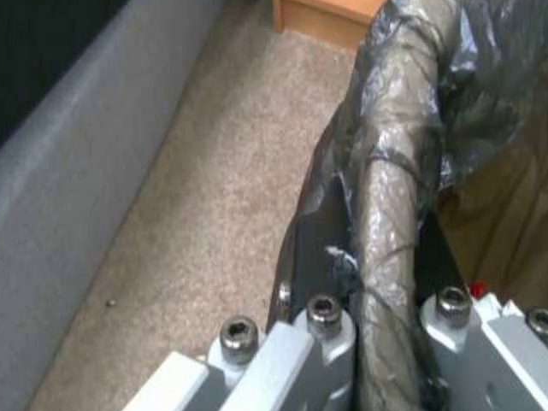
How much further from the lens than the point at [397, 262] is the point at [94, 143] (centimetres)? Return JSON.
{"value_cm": 37.9}
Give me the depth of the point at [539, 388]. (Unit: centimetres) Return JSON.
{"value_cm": 6.7}
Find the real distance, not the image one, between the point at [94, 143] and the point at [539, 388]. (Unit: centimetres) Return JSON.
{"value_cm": 48.1}
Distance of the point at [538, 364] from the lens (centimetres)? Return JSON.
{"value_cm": 7.1}
